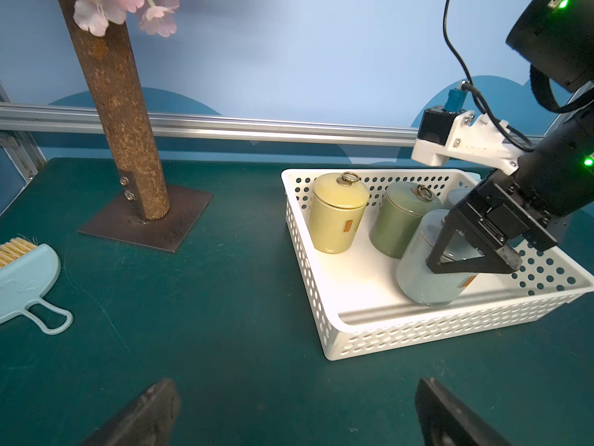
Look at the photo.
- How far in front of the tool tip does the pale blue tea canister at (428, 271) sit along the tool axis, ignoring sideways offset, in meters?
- 0.169 meters
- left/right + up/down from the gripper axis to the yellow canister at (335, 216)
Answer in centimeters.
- 5.0 centimeters right and 3.4 centimeters down
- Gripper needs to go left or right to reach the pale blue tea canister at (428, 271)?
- right
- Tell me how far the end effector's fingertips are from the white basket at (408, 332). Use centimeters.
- 19.6 centimeters
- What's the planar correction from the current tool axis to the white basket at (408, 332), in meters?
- 0.113 meters right and 0.102 meters down
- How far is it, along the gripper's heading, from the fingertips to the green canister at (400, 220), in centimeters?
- 25.5 centimeters
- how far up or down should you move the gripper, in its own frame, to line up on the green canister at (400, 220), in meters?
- 0.042 meters down
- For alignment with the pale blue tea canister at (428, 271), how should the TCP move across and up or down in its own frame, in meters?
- 0.145 meters right and 0.063 meters down
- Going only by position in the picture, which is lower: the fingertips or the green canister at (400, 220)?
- the fingertips
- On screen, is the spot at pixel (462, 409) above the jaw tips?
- no
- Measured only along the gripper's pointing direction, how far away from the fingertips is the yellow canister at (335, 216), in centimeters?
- 24.4 centimeters
